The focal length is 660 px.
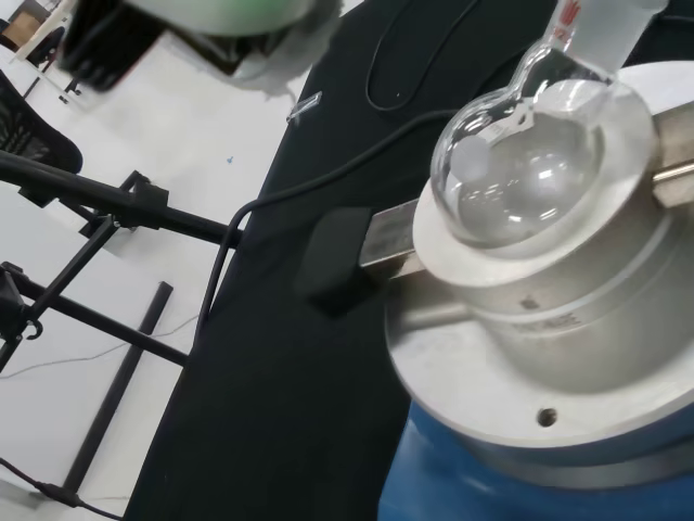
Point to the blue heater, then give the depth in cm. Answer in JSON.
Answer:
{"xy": [564, 359], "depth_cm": 18.5}

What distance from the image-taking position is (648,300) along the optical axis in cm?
17.7

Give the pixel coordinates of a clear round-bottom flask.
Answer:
(523,163)

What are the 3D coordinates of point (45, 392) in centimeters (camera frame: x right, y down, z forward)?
(-104.3, 44.8, 228.6)

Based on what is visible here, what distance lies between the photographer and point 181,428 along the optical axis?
488 millimetres

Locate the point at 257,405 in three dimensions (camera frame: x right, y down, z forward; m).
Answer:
(-0.061, 0.096, 0.440)

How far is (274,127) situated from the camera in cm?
298.2

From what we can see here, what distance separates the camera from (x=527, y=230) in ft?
0.59

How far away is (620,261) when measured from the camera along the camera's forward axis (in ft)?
0.57

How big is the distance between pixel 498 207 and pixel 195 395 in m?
0.37

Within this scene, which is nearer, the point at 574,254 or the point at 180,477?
the point at 574,254

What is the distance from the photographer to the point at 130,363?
258.2 centimetres

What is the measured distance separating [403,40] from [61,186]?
33.8 centimetres

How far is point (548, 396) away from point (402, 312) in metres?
0.07

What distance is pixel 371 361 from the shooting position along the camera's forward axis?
0.39m

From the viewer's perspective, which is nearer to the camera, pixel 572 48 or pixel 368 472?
pixel 572 48

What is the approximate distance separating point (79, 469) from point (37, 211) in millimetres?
936

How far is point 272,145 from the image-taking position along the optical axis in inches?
113.07

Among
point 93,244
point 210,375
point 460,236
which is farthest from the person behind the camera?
point 93,244
